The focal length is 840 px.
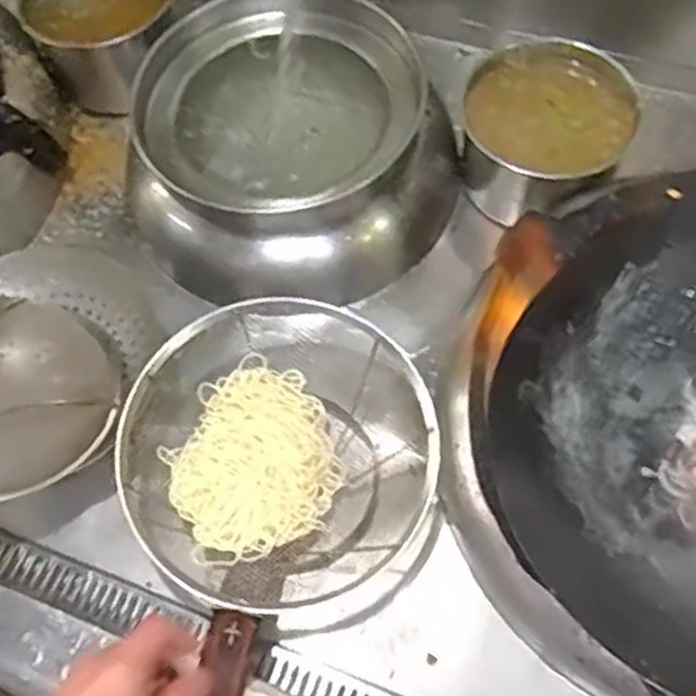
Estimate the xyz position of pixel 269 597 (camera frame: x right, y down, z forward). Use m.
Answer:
(-0.071, 0.224, 0.755)

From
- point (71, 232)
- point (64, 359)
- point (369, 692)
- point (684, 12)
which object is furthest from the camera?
point (684, 12)

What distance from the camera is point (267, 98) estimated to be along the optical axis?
86.7 centimetres

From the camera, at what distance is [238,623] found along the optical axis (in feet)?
2.329

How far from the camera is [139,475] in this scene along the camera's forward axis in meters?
0.832

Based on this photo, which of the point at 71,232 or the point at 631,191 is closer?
the point at 631,191

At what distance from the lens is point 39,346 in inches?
32.60

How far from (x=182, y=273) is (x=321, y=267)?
175 mm

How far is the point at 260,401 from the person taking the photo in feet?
2.687

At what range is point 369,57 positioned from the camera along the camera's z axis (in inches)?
35.33

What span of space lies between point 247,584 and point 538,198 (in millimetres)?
509

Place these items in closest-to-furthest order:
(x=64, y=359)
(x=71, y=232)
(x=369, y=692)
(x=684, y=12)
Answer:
(x=369, y=692)
(x=64, y=359)
(x=71, y=232)
(x=684, y=12)

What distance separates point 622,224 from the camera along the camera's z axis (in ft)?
2.538

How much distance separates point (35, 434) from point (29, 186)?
0.342 metres

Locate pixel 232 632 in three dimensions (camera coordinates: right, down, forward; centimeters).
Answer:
(-9.7, 23.8, 70.2)

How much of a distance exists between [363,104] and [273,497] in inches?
17.16

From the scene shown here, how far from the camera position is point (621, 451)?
0.752 meters

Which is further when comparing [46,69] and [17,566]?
[46,69]

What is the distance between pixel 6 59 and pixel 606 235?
688 mm

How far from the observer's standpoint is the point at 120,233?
98.7cm

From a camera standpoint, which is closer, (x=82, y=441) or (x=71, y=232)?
(x=82, y=441)

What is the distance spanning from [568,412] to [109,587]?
0.461 m

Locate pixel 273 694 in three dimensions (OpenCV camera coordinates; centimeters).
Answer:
(-6.0, 28.2, 68.5)
